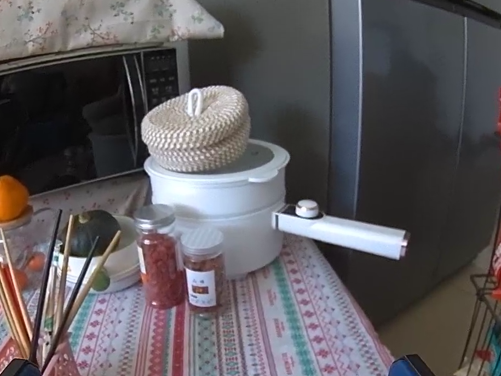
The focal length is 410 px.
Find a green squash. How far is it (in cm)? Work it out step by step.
Position in the image: (92, 224)
Opposite edges: (72, 233), (115, 233)
Size in the image = 115 - 72 = 43 px
Physical size ~ 7.0 cm
Distance from the camera = focal length * physical size / size in the image = 410 * 7.0 / 43 = 66.7 cm
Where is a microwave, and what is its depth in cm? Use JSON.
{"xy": [52, 123], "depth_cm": 69.3}
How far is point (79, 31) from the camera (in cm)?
63.4
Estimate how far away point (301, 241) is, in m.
0.767
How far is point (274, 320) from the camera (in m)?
0.565
